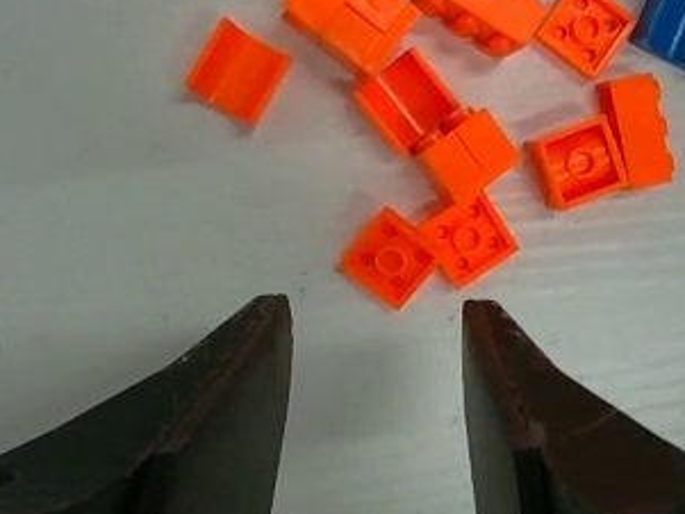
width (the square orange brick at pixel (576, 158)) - 2cm
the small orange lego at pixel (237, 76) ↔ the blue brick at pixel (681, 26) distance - 9cm
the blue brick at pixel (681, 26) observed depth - 19cm
